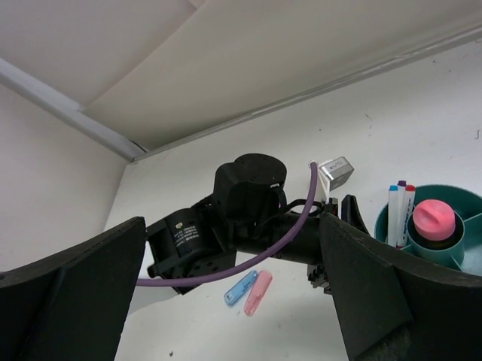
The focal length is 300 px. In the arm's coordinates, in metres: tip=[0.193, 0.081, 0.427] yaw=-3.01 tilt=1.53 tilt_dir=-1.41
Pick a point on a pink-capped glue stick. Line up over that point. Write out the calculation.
Pink-capped glue stick: pixel (265, 277)
Where the gripper would land: (384, 342)
Error right in the image ≈ -0.180 m
Error up in the image ≈ 0.124 m
Image right, in the arm's axes = (cos(yaw), sin(yaw)) = (cos(-3.01), sin(-3.01)) = (-0.991, -0.131)
Image up, in the arm's axes = (-sin(yaw), cos(yaw)) = (0.131, -0.991)
Move = error right × image right + error up × image up = -0.180 × (-0.991, -0.131) + 0.124 × (0.131, -0.991) = (0.195, -0.099) m
Target = tip + move = (0.193, 0.081) + (0.195, -0.099) = (0.388, -0.018) m
Distance to move = √(0.195² + (-0.099)²) = 0.219 m
Lined up to begin with (within 0.02 m)? 0.219 ≥ 0.02, so no
